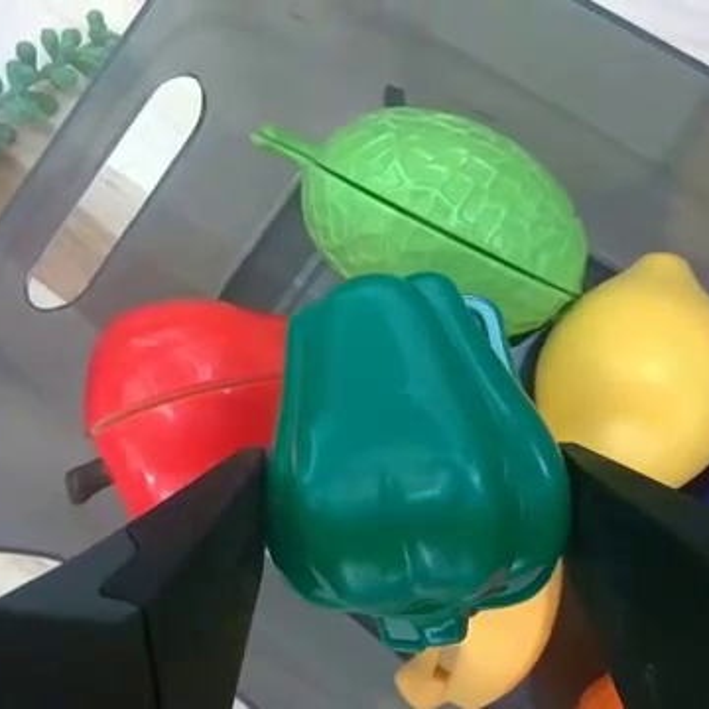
From the end effector fingertips to the dark green toy pepper at column 418, row 485 it is 0.027 meters.
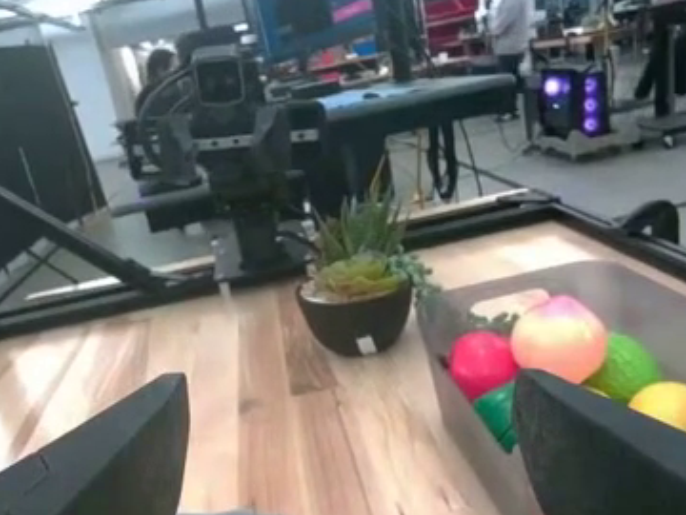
From the end effector fingertips to the light green fruit at column 627, row 370 it is 0.316 meters.
